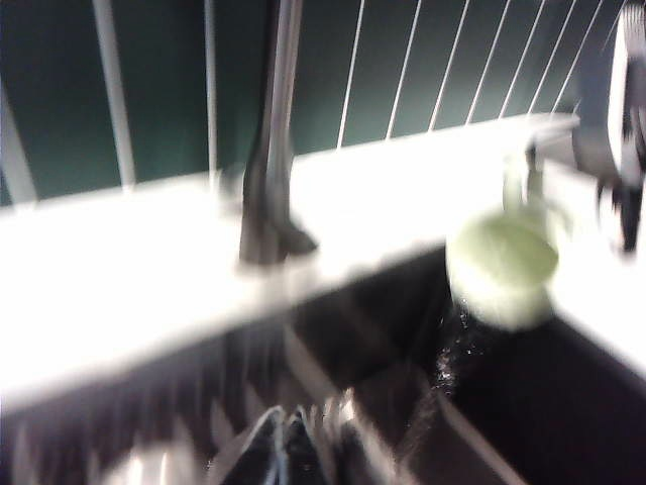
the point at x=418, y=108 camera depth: 56.5 cm.
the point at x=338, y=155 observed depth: 53.6 cm.
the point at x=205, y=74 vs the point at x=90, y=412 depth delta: 7.2 cm.
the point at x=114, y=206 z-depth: 39.9 cm.
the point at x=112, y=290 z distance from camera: 38.9 cm.
